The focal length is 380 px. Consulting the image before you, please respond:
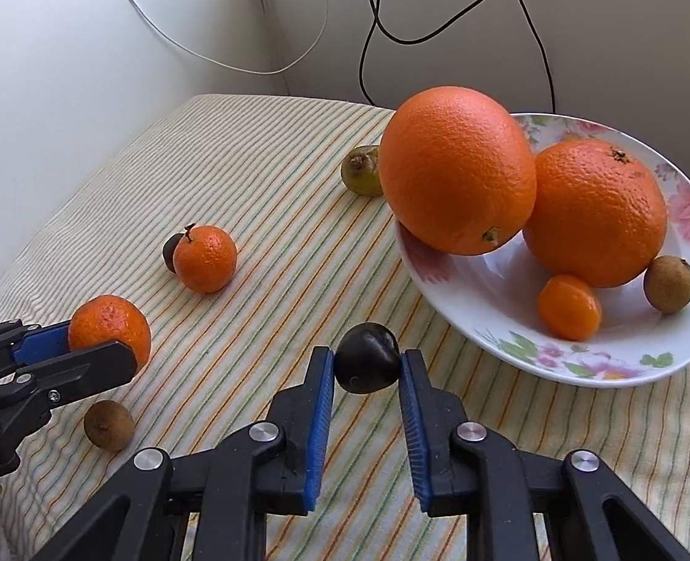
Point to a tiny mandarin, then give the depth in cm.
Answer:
[570,307], 12.7 cm

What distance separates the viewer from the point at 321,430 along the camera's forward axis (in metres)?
0.09

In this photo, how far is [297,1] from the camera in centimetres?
42.6

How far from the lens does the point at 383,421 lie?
0.15 metres

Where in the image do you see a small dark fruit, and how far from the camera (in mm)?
(367, 377), 112 mm

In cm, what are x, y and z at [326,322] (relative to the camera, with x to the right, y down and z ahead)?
(-0.9, 2.0, 18.1)

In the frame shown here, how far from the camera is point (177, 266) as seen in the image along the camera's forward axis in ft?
0.64

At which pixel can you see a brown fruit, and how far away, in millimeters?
(670, 283), 110 millimeters

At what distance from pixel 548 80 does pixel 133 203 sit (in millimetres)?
455

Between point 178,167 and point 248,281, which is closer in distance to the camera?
point 248,281

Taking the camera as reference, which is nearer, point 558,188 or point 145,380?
point 558,188

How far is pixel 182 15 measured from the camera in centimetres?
37.1

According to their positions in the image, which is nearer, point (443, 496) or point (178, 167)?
point (443, 496)

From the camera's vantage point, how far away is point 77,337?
128 mm

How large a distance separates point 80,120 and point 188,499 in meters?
0.44

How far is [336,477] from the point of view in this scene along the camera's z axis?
0.13m

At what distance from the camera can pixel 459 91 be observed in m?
0.13

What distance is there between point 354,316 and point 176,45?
445 mm

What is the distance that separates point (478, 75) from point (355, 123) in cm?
22.1

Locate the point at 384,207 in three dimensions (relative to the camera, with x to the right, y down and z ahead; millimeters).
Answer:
(24, -44, 222)
